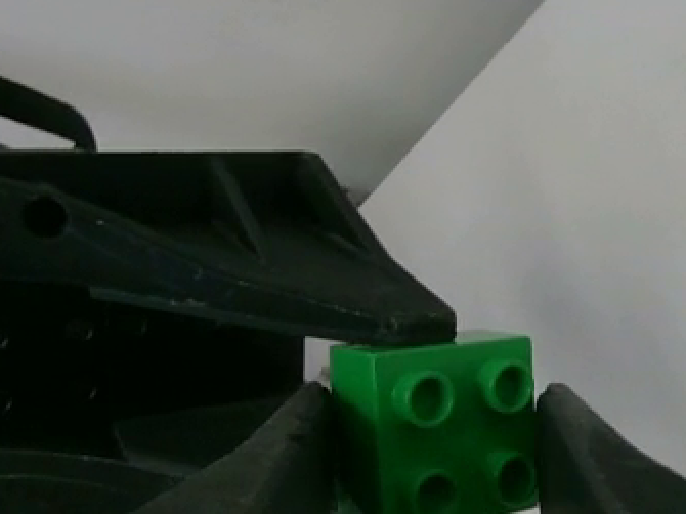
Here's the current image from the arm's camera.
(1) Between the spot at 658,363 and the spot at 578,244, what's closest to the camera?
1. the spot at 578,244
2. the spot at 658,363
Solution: 2
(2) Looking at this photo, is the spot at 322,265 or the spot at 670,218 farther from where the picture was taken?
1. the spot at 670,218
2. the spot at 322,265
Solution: 1
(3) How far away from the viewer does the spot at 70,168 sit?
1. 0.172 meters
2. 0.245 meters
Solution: 1
